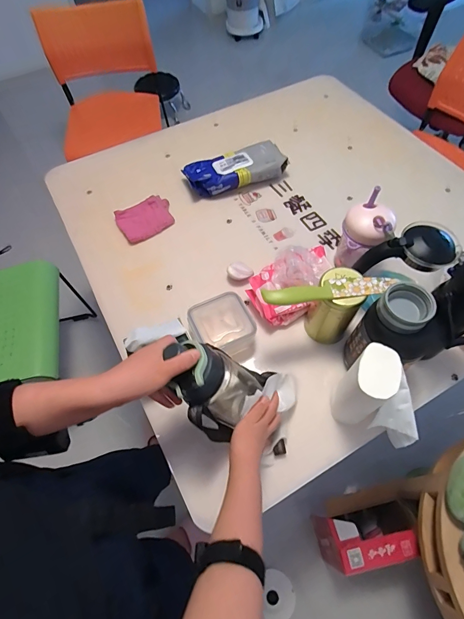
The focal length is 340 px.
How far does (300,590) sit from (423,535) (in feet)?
1.872

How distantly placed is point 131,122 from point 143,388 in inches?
66.27

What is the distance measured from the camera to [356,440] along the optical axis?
57.8 centimetres

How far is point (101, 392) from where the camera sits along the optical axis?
1.245 ft

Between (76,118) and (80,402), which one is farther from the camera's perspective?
(76,118)

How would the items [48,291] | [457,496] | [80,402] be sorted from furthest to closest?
[48,291], [457,496], [80,402]

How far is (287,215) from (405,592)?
1.203 meters

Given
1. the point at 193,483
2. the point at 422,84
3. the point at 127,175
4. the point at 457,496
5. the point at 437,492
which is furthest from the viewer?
the point at 422,84

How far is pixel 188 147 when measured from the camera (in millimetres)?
1012

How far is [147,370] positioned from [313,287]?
0.306m

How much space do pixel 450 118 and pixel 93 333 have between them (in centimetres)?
173.2

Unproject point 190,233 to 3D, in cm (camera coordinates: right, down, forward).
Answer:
(-10.4, -18.8, 85.2)

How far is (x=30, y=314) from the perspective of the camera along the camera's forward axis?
117.8 centimetres

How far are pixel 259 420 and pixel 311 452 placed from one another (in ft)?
0.498

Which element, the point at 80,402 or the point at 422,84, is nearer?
the point at 80,402

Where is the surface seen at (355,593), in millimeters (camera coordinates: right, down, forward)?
(406, 933, 1099)

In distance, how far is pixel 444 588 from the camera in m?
0.728

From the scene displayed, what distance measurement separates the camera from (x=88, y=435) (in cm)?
131.4

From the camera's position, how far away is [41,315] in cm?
120.0

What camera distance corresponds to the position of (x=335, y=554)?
0.957 m

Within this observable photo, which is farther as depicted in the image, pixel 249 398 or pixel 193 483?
pixel 193 483

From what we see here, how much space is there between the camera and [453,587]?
0.709m

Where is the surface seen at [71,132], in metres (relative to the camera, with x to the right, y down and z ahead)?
(-0.772, -0.852, 1.650)
